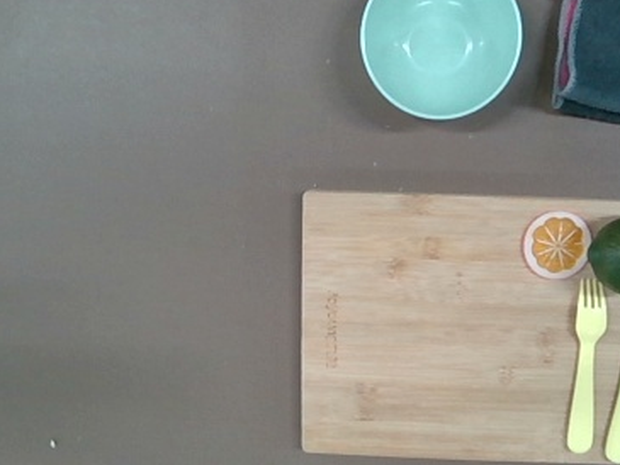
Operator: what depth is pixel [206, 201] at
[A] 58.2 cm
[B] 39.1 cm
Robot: A
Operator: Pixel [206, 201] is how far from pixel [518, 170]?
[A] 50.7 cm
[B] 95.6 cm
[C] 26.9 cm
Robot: C
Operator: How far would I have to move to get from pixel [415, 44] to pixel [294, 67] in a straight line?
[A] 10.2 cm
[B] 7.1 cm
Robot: A
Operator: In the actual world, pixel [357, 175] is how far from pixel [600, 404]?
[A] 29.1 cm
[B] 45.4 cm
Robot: A
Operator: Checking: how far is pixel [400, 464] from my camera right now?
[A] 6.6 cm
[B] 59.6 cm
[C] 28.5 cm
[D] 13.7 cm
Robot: B
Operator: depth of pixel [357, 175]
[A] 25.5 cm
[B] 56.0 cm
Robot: B
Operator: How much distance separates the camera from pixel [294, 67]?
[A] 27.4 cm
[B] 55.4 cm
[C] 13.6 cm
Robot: B
